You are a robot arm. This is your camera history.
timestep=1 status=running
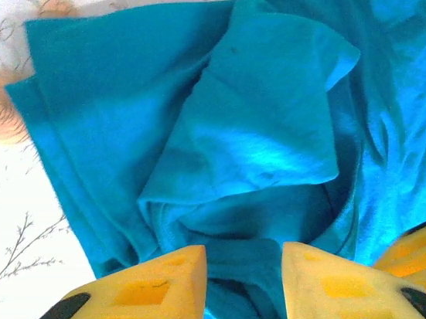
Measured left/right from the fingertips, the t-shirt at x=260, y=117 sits 0.8 centimetres right.
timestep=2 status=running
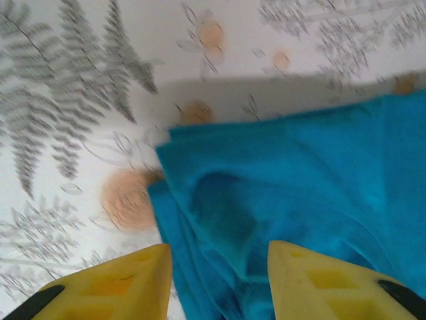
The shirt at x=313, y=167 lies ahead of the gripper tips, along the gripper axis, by 5.6 centimetres.
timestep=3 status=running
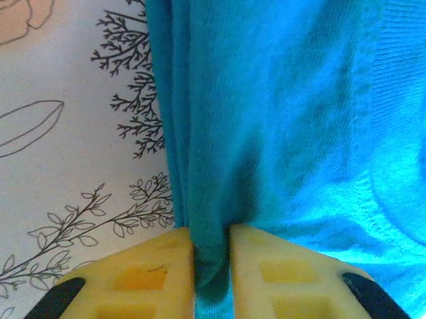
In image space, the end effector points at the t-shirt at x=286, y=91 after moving up.
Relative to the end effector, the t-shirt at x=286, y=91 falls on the right.
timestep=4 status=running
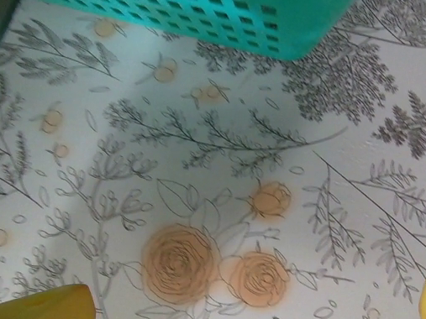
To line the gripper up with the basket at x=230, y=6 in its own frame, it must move 7.7 centimetres up.
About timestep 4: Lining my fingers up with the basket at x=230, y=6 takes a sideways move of 1.0 centimetres left.
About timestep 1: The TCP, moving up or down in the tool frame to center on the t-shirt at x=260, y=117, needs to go 2.0 centimetres up.
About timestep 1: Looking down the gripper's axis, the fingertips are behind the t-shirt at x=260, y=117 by 7.2 centimetres.
